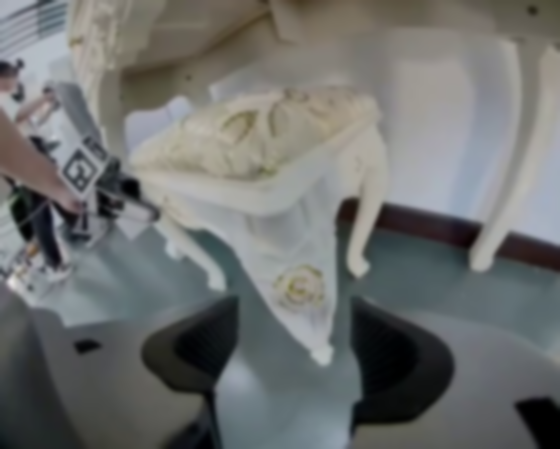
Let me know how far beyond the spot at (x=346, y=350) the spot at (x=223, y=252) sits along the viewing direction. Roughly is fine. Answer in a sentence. Subtracting the depth of the spot at (x=346, y=350) from that of the spot at (x=223, y=252) gives 318 mm.
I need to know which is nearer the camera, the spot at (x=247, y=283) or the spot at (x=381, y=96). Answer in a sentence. Of the spot at (x=247, y=283) and the spot at (x=381, y=96), the lower depth value goes to the spot at (x=381, y=96).
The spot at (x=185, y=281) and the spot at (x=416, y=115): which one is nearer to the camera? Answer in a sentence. Looking at the spot at (x=185, y=281) and the spot at (x=416, y=115), the camera sits closer to the spot at (x=416, y=115).
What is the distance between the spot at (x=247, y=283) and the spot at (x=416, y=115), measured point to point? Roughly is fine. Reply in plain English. Straight-line distance, the spot at (x=247, y=283) to the spot at (x=416, y=115): 628 mm.
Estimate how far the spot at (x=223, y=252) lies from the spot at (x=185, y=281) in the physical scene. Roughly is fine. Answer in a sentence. The spot at (x=185, y=281) and the spot at (x=223, y=252) are 172 mm apart.
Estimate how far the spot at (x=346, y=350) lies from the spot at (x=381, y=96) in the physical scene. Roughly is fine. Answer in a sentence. Taking depth into account, the spot at (x=381, y=96) and the spot at (x=346, y=350) are 573 mm apart.
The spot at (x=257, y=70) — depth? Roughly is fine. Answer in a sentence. The distance from the camera to the spot at (x=257, y=70) is 397 mm.
